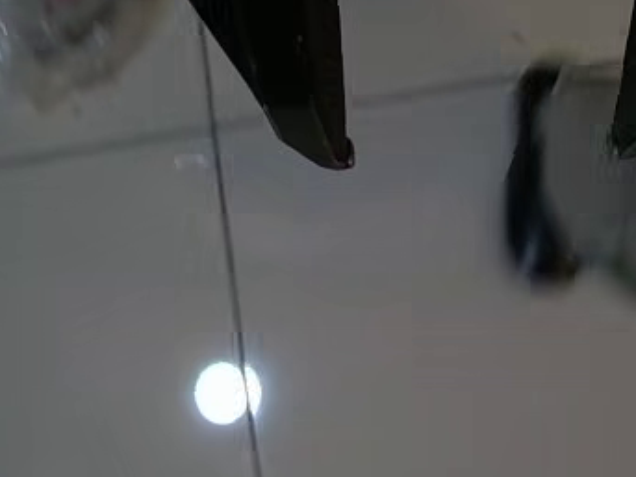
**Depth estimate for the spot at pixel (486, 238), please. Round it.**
I'd estimate 60 cm.

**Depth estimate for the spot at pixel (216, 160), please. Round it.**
I'd estimate 65 cm.

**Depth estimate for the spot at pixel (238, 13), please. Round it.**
I'd estimate 8 cm.

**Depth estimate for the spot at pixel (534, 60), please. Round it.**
I'd estimate 60 cm.

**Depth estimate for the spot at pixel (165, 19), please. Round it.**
I'd estimate 66 cm.

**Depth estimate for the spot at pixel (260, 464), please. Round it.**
I'd estimate 61 cm.

